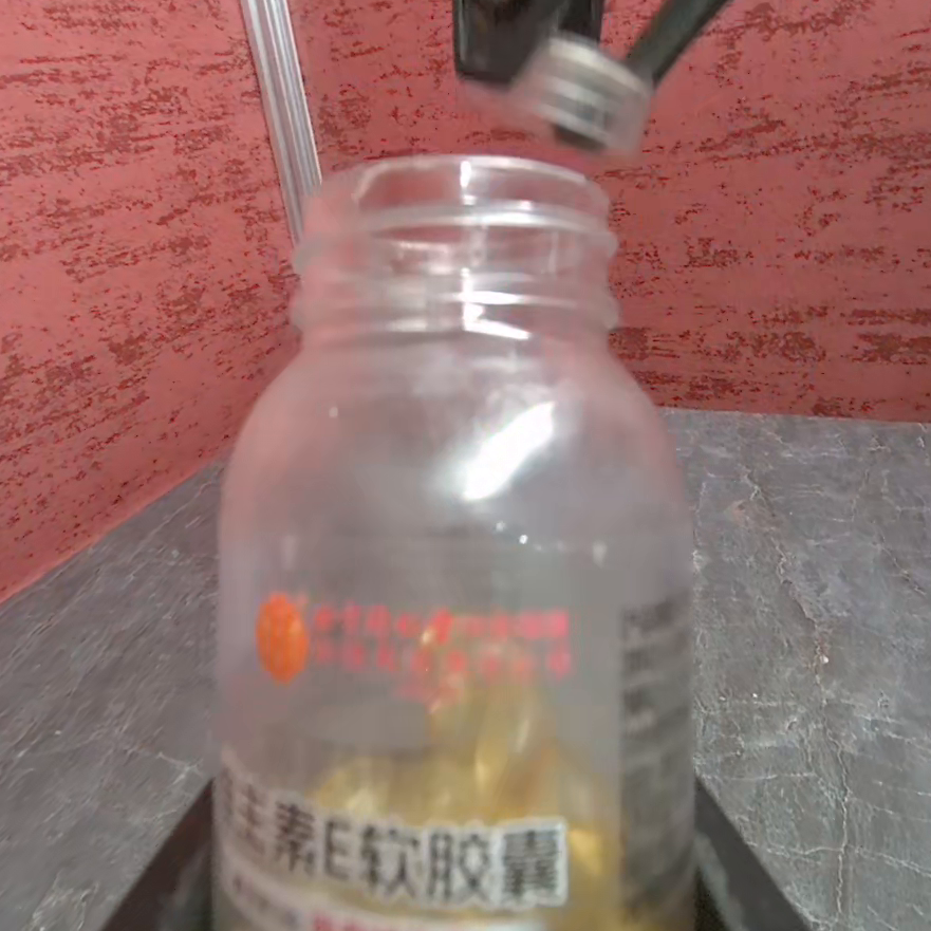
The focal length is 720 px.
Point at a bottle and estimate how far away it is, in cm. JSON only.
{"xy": [516, 882], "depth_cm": 5.5}
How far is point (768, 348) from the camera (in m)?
0.610
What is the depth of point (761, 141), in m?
0.558
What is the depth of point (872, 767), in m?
0.282
